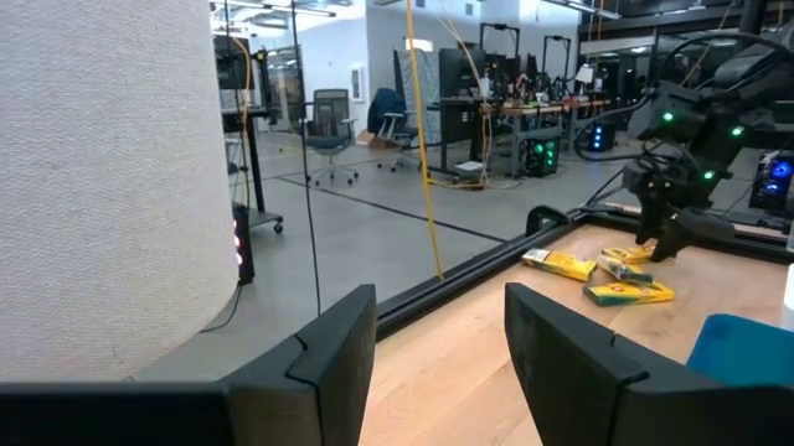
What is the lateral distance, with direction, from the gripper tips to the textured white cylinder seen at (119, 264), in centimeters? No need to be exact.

10 to the left

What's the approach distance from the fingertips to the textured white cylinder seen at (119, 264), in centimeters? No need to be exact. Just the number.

2

